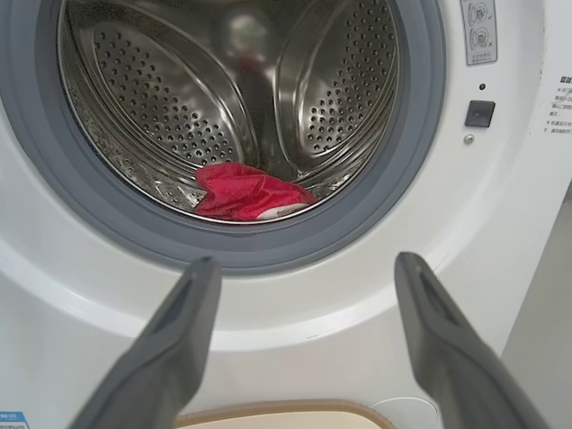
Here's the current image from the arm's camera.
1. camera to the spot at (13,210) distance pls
374 millimetres
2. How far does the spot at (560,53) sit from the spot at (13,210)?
448 millimetres
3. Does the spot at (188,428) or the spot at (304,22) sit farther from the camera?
the spot at (304,22)
